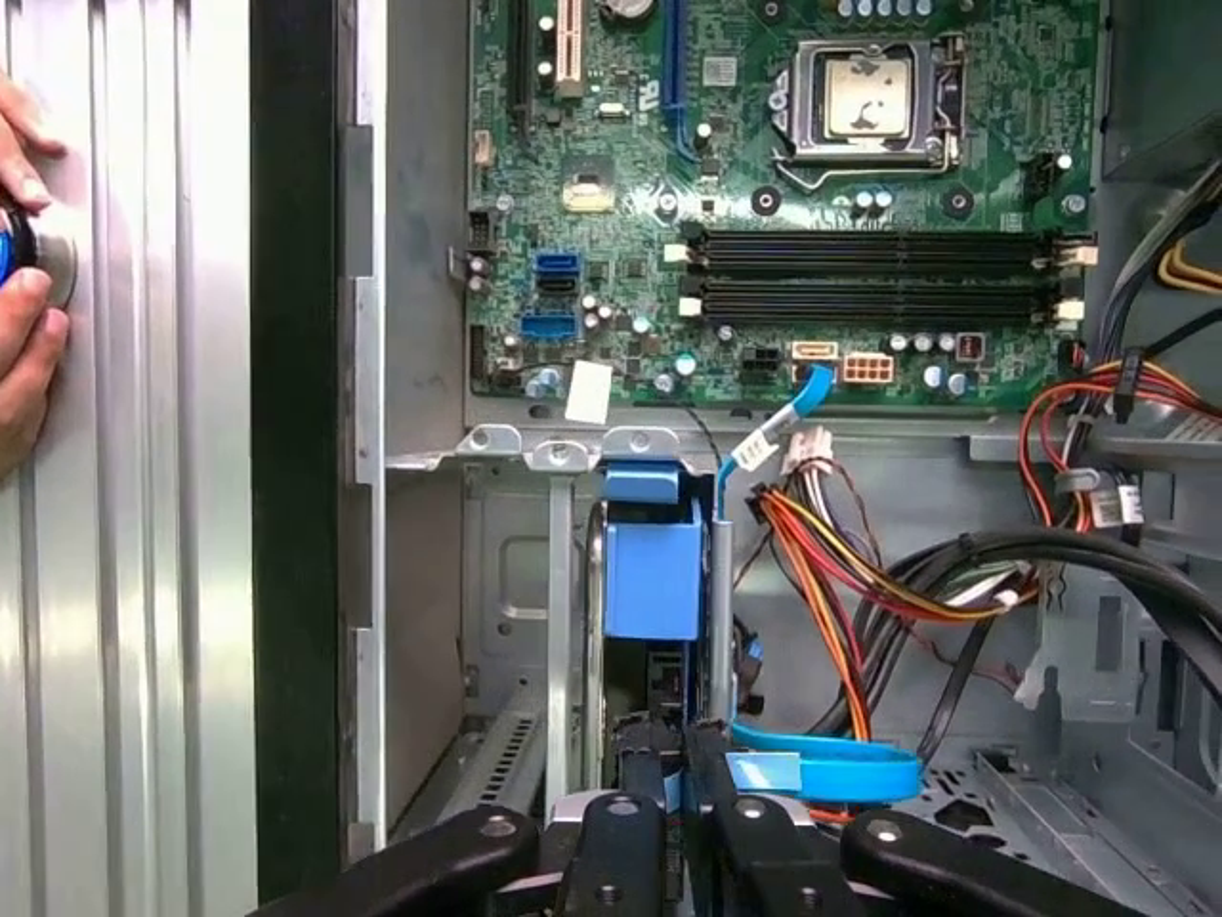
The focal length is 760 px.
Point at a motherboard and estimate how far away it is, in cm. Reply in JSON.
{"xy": [732, 195], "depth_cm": 30.7}
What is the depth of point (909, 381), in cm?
30.5
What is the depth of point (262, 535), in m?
0.16
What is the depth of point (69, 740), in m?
0.36
